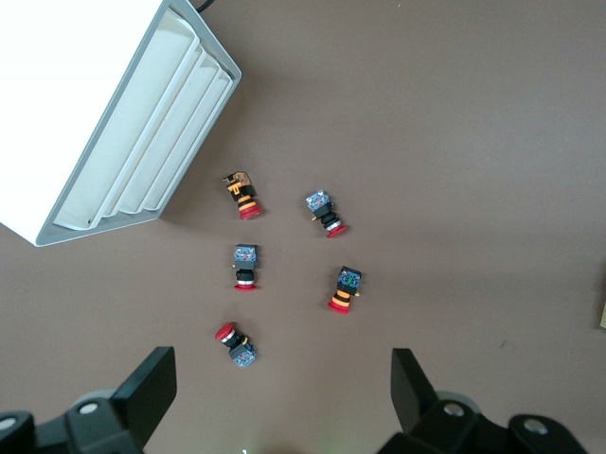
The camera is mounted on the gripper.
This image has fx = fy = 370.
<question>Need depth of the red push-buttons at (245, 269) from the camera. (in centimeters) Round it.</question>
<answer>About 62 centimeters.</answer>
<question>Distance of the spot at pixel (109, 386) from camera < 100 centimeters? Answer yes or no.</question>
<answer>Yes.</answer>
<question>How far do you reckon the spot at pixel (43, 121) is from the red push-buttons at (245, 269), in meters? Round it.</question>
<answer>About 0.36 meters.</answer>
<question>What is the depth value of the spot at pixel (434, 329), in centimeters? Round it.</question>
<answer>About 65 centimeters.</answer>
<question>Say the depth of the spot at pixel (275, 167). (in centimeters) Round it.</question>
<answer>About 62 centimeters.</answer>
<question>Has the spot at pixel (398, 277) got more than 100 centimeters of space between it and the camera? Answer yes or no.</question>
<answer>No.</answer>
